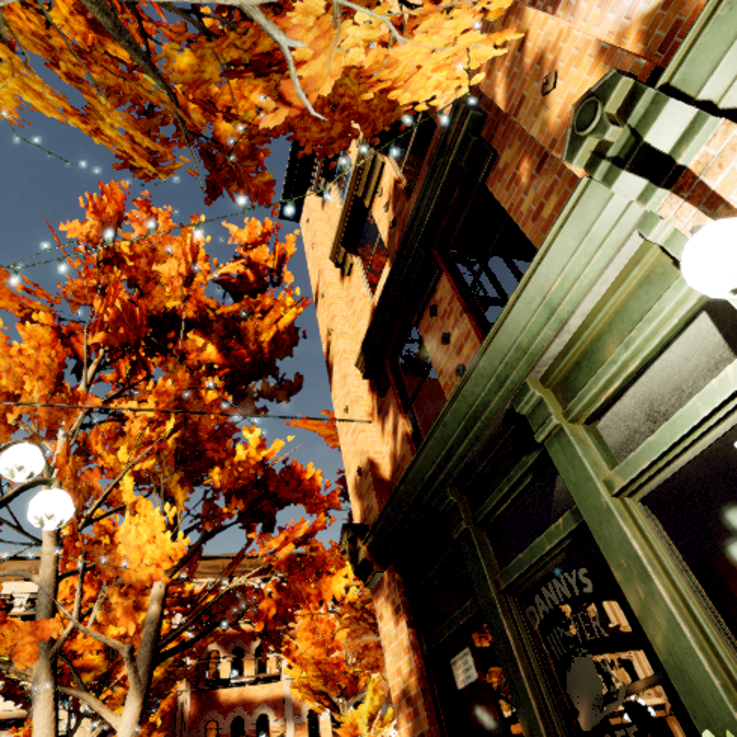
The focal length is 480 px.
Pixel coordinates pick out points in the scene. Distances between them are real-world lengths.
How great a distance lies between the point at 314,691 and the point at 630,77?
2021 cm

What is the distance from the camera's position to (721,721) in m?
2.31

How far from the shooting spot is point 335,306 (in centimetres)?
885

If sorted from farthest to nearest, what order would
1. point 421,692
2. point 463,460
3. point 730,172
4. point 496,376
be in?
point 421,692 → point 463,460 → point 496,376 → point 730,172

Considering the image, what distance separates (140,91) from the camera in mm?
2621

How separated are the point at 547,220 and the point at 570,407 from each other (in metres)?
1.50

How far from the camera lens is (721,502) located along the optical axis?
602 cm

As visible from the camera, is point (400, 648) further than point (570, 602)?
No

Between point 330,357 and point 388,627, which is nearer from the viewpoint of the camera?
point 388,627

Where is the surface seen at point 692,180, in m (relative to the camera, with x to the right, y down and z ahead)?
(1.70, -0.99, 2.64)

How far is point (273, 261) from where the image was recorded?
33.0 ft

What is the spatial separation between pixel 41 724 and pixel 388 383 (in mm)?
5130

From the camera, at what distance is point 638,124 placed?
2.77 metres

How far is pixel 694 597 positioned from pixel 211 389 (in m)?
5.27

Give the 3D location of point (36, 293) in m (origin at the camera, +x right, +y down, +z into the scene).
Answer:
(-5.84, -1.32, 8.25)

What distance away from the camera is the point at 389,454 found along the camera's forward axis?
254 inches

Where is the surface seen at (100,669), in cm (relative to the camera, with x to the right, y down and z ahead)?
(-316, 354, 546)

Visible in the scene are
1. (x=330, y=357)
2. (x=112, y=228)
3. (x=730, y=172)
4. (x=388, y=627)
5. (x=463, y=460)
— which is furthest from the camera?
(x=330, y=357)

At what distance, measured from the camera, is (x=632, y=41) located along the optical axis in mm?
3259

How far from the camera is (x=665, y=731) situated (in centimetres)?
2240

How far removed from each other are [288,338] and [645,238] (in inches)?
257

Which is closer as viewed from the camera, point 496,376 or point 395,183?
point 496,376

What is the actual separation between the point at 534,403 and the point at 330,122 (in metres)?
3.23
